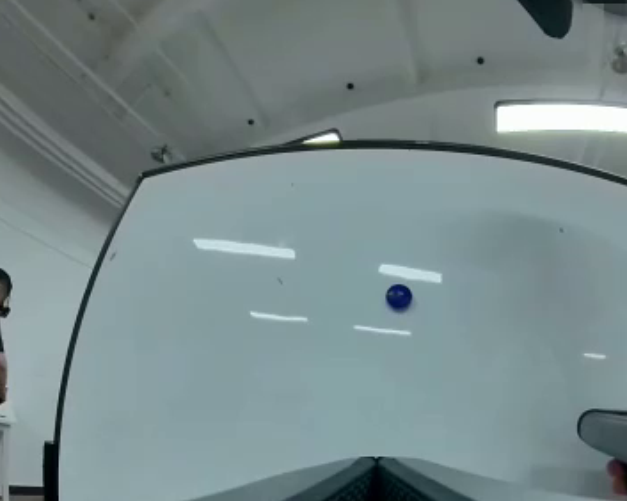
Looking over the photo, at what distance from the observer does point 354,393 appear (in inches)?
9.85

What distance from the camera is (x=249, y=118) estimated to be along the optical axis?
277.8 cm

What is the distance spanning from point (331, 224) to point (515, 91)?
239.5cm

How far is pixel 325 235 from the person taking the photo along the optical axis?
36.6cm

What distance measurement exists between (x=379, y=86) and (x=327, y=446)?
104.30 inches

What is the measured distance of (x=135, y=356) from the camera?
1.180 feet

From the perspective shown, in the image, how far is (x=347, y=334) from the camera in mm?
286

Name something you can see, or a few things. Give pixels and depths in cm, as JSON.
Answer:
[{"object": "magnet", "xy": [398, 295], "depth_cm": 28.7}]

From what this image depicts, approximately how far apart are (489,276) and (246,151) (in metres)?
0.460

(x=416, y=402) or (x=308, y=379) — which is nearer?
(x=416, y=402)

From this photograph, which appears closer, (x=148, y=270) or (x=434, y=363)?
(x=434, y=363)

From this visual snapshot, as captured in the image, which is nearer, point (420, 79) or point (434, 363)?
point (434, 363)

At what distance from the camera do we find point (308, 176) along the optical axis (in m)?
0.435

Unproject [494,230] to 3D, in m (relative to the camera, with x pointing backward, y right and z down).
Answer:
(-0.304, 0.231, -0.038)

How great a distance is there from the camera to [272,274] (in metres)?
0.356

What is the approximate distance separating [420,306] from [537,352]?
0.483 ft

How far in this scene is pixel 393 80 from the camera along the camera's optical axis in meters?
2.165

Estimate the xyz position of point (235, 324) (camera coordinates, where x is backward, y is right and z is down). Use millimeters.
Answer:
(-335, -100, 88)
